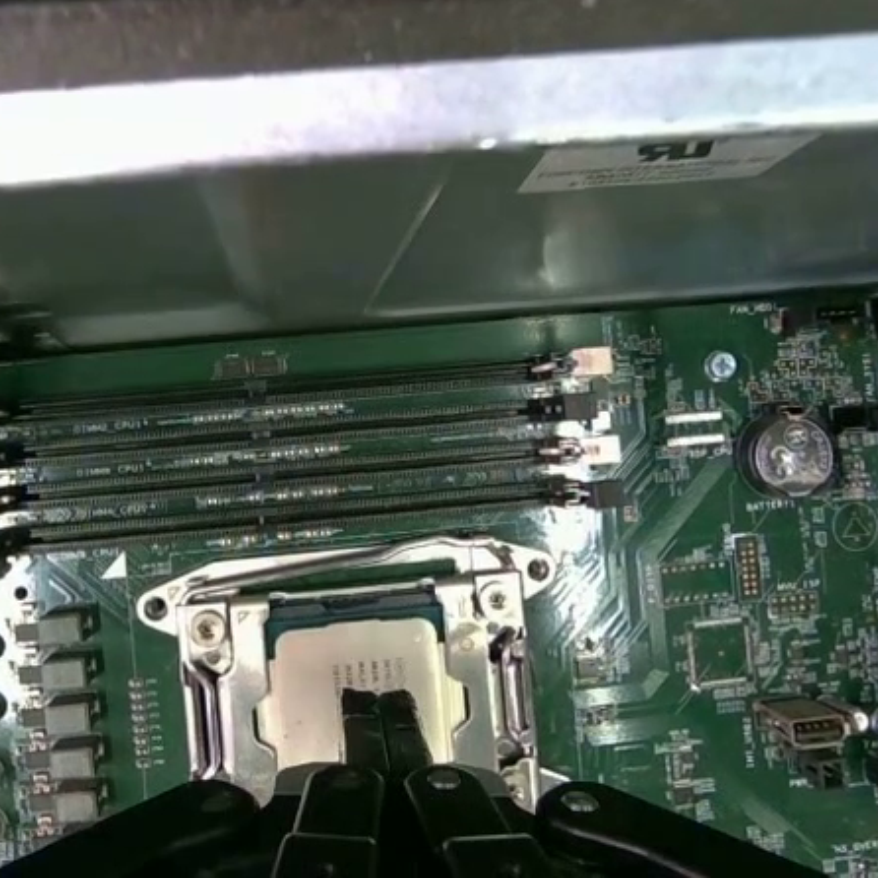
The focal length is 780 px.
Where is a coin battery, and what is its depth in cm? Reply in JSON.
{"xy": [786, 449], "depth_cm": 18.8}
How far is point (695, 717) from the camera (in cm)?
19.1
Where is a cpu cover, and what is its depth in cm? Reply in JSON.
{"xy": [353, 593], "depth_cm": 18.2}
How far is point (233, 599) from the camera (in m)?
0.181
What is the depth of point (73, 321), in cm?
16.8
